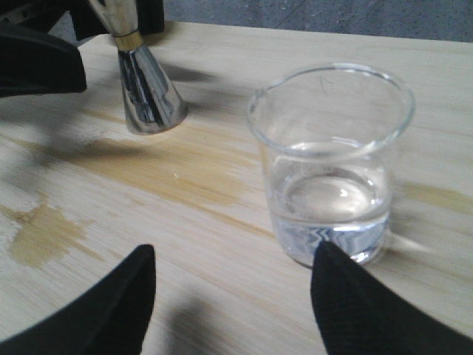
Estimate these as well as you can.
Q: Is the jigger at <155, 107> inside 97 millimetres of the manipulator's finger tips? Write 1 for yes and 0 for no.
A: 0
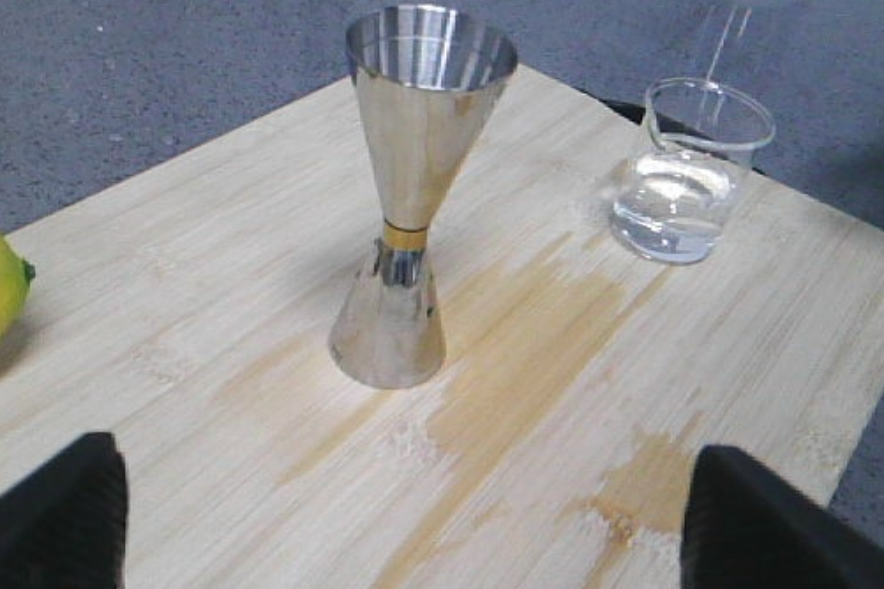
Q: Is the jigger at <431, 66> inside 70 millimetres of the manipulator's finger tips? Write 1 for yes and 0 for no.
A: 0
